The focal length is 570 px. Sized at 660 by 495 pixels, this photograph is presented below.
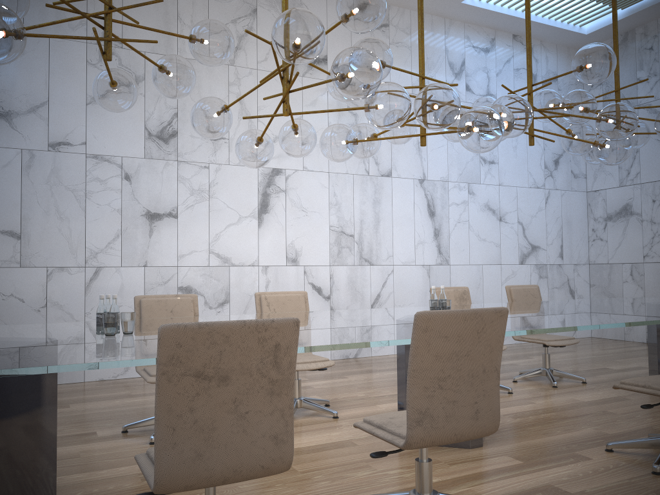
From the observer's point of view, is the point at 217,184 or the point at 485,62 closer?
the point at 217,184

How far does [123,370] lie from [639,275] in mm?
7717

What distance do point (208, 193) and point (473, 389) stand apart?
16.7 feet

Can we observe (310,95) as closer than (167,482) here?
No

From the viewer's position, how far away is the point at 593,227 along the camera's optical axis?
32.1 ft

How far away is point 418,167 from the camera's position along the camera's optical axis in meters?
8.33

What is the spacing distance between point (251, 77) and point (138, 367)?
4.23 meters

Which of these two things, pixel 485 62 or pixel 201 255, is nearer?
pixel 201 255

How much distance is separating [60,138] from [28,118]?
367 millimetres

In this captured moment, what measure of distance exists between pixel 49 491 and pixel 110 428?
148 centimetres

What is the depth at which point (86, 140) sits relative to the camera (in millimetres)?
6344

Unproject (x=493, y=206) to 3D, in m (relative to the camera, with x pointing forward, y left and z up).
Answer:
(8.94, -2.56, 0.64)

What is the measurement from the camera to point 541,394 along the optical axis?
5.30m

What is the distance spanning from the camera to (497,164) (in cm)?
901

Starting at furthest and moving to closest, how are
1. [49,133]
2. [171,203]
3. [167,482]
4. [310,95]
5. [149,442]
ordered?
[310,95] > [171,203] > [49,133] > [149,442] > [167,482]

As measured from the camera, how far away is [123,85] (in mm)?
3646

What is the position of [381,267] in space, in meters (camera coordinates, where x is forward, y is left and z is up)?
(7.96, -0.71, -0.27)

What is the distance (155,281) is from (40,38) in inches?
115

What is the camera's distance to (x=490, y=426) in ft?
8.23

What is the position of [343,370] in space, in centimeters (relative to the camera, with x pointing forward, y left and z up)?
(672, -16, -145)

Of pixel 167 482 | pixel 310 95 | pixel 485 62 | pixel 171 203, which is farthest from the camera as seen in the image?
pixel 485 62

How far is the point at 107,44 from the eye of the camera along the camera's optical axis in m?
3.12

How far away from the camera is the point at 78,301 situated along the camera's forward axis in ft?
20.4
